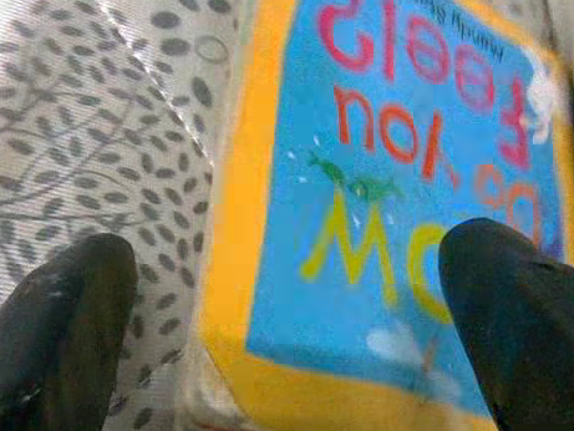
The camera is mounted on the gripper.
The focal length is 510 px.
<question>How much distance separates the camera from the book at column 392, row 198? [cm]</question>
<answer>About 14.0cm</answer>
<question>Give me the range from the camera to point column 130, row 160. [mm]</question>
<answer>About 111mm</answer>
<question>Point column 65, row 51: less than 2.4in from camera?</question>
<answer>No</answer>
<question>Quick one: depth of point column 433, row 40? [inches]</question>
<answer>About 6.8in</answer>
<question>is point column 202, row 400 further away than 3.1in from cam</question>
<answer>Yes</answer>
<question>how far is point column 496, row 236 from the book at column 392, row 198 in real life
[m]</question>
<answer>About 0.053m</answer>
